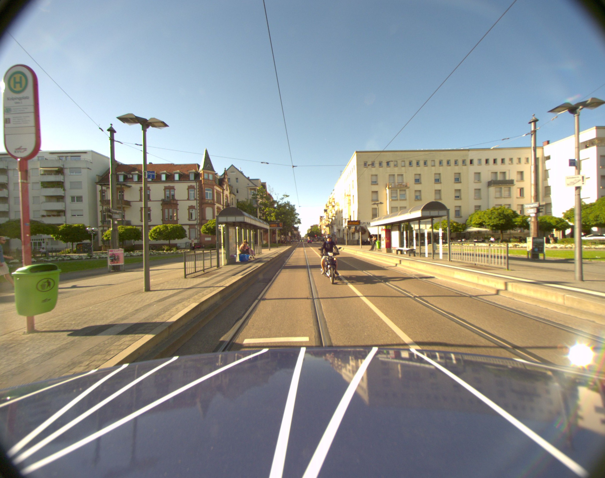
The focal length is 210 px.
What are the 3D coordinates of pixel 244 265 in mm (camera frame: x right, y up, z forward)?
(-3202, -1318, 11535)

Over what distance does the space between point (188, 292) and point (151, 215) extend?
45.7 m

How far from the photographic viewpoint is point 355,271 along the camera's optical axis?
34.7ft

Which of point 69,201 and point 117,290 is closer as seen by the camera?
point 117,290

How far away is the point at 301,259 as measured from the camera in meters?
17.0

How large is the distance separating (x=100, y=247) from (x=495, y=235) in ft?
246

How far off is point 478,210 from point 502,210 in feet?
16.5

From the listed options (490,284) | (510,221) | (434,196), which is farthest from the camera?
(434,196)

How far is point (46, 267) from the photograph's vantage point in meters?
13.9

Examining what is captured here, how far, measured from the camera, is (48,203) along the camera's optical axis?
41596 mm

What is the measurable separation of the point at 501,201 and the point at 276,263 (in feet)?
160

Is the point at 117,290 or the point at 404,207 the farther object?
the point at 404,207

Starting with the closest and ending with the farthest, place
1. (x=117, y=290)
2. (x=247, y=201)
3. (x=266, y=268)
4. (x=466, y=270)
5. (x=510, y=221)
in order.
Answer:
(x=117, y=290) → (x=466, y=270) → (x=266, y=268) → (x=510, y=221) → (x=247, y=201)

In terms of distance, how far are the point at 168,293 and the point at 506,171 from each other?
5826cm

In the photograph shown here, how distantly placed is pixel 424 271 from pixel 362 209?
34279mm

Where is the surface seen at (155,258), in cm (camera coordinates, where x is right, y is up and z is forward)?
(-1427, -161, 2047)

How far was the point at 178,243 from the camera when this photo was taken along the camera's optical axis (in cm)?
4192

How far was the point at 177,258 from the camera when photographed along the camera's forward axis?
20196mm

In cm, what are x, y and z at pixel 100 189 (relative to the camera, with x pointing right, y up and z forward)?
(-4035, 1034, 4222)

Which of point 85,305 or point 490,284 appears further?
point 490,284

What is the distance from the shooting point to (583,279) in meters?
6.66

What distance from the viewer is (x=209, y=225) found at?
1324 inches

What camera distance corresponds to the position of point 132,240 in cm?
4214
